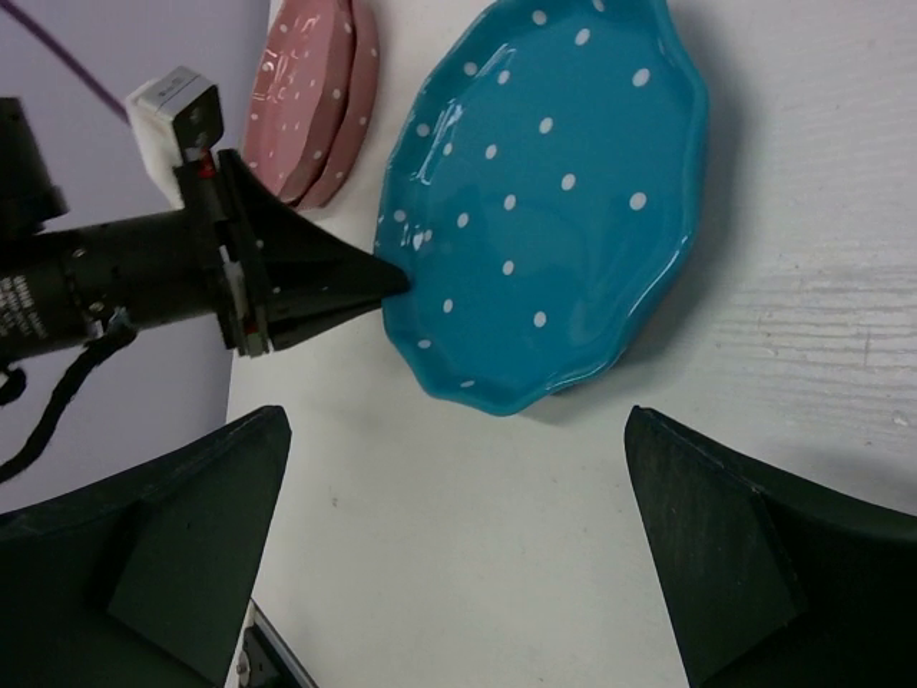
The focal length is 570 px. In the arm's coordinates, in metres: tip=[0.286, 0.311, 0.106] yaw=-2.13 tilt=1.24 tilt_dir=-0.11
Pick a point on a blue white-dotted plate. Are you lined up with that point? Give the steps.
Blue white-dotted plate: pixel (552, 201)
Where the gripper would land if lowered straight down: (671, 424)
Gap right in the picture ≈ -0.044 m
Gap up in the picture ≈ 0.100 m
Picture right, in the arm's axes = (cos(yaw), sin(yaw)) = (cos(-2.13), sin(-2.13)) = (-0.531, -0.848)
Picture up, in the arm's axes = (-sin(yaw), cos(yaw)) = (0.848, -0.531)
Move = gap right * picture right + gap up * picture up = -0.044 * (-0.531, -0.848) + 0.100 * (0.848, -0.531) = (0.108, -0.016) m
Goal = tip + move = (0.286, 0.311) + (0.108, -0.016) = (0.394, 0.295) m
Length of the move = sqrt(0.108^2 + (-0.016)^2) = 0.109 m
Lined up (within 0.02 m)? 0.109 >= 0.02, so no
